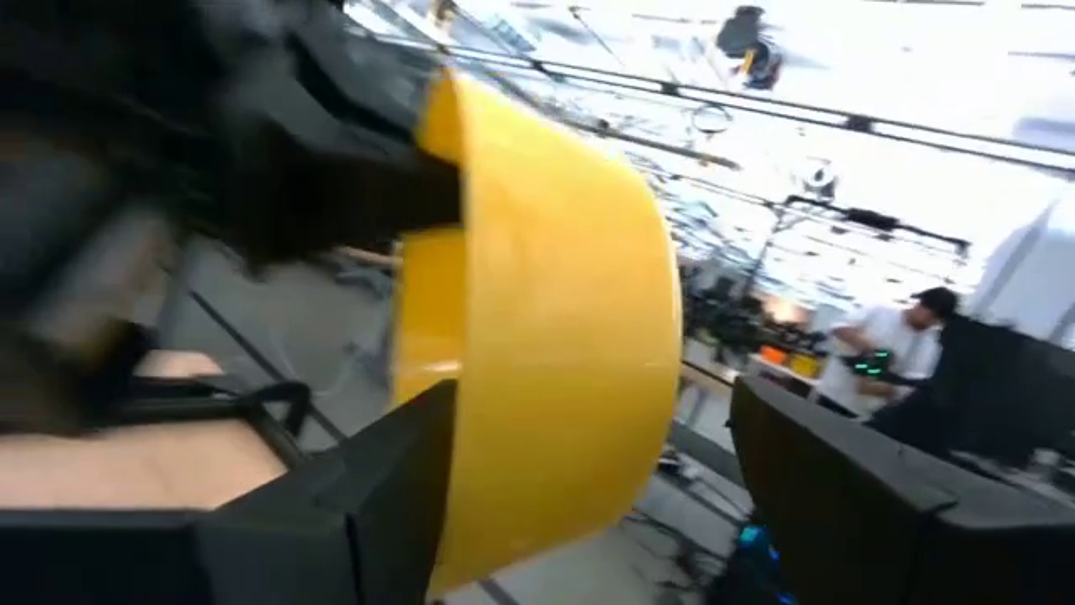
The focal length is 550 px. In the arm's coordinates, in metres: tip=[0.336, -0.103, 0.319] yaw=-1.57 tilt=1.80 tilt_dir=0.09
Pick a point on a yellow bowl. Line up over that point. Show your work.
Yellow bowl: at (538, 320)
Going straight down, the gripper lands at: (592, 399)
Error right in the image ≈ -0.016 m
Error up in the image ≈ -0.013 m, ignoring height (the point only appears above the landing spot because of the viewpoint)
Image right, in the arm's axes = (cos(yaw), sin(yaw)) = (cos(-1.57), sin(-1.57)) = (0.001, -1.000)
Image up, in the arm's axes = (-sin(yaw), cos(yaw)) = (1.000, 0.001)
Move = error right × image right + error up × image up = -0.016 × (0.001, -1.000) + (-0.013) × (1.000, 0.001) = (-0.013, 0.016) m
Goal = tip + move = (0.336, -0.103) + (-0.013, 0.016) = (0.323, -0.087) m
Distance to move = √((-0.013)² + 0.016²) = 0.021 m
Lined up already (within 0.02 m)? 0.021 ≥ 0.02, so no
